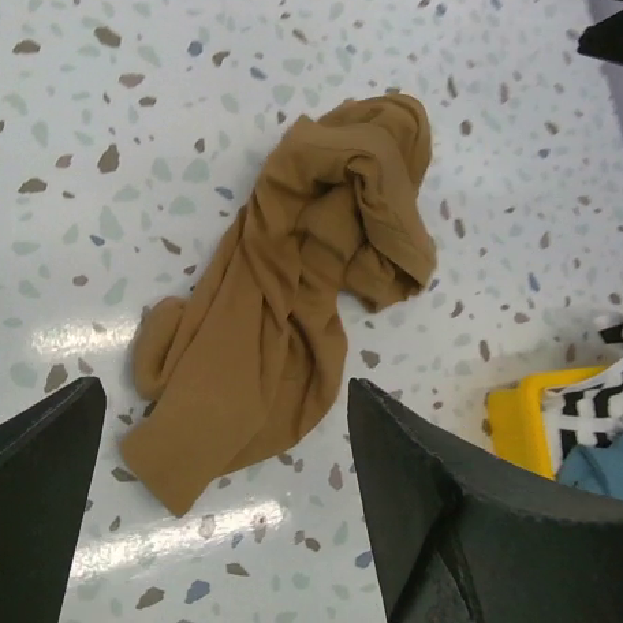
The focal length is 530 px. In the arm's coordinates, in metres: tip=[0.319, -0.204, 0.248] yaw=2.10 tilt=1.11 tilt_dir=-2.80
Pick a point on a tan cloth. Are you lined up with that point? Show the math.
Tan cloth: at (239, 364)
Spot straight below the gripper: (113, 411)
Error right in the image ≈ 0.079 m
Error up in the image ≈ 0.032 m
Image right, in the arm's axes = (cos(yaw), sin(yaw)) = (cos(2.10), sin(2.10)) = (-0.505, 0.863)
Image up, in the arm's axes = (-sin(yaw), cos(yaw)) = (-0.863, -0.505)
Move = error right × image right + error up × image up = 0.079 × (-0.505, 0.863) + 0.032 × (-0.863, -0.505) = (-0.068, 0.052) m
New position = tip + move = (0.319, -0.204) + (-0.068, 0.052) = (0.251, -0.152) m
Distance to move = √((-0.068)² + 0.052²) = 0.086 m
Lined up (within 0.02 m)? 0.086 ≥ 0.02, so no
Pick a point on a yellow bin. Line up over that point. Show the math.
Yellow bin: at (513, 409)
Spot straight below the gripper: (113, 411)
Error right in the image ≈ 0.330 m
Error up in the image ≈ 0.003 m
Image right, in the arm's axes = (cos(yaw), sin(yaw)) = (cos(2.10), sin(2.10)) = (-0.505, 0.863)
Image up, in the arm's axes = (-sin(yaw), cos(yaw)) = (-0.863, -0.505)
Move = error right × image right + error up × image up = 0.330 × (-0.505, 0.863) + 0.003 × (-0.863, -0.505) = (-0.169, 0.283) m
New position = tip + move = (0.319, -0.204) + (-0.169, 0.283) = (0.150, 0.079) m
Distance to move = √((-0.169)² + 0.283²) = 0.330 m
Lined up already (within 0.02 m)? 0.330 ≥ 0.02, so no
